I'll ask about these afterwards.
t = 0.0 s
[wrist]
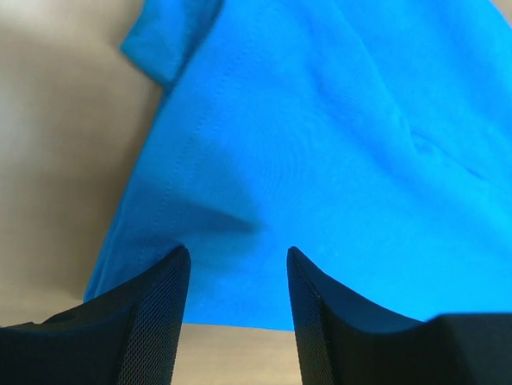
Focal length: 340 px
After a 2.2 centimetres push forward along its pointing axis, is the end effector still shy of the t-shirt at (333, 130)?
yes

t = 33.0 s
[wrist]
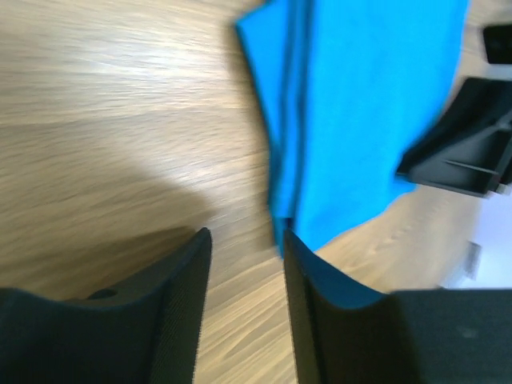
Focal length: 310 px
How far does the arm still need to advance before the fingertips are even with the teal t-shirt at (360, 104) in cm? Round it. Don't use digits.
ten centimetres

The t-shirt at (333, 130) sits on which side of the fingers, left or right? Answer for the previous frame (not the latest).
right

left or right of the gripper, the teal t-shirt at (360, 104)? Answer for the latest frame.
right

